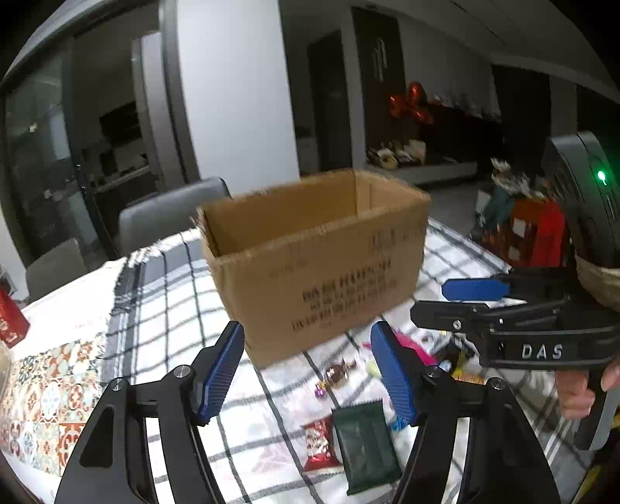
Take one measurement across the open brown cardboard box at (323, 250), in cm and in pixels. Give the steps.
Real span: about 20.8 cm
Edges: (303, 177), (346, 332)
Span in the image = sqrt((346 - 303)^2 + (332 - 177)^2) = 161 px
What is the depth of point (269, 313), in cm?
20.5
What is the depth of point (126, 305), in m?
0.361
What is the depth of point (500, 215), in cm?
46.0
